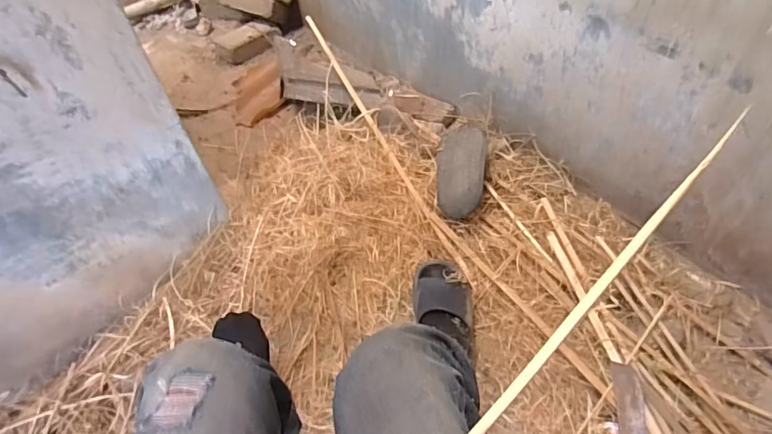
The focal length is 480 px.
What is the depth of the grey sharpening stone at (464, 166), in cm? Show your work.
Opposite edges: (462, 124), (461, 220)
Real size ≈ 22.5 cm
Size in pixels = sqrt((462 - 461)^2 + (220 - 124)^2) = 96 px
Distance = focal length * real size / size in pixels = 480 * 22.5 / 96 = 112.5 cm
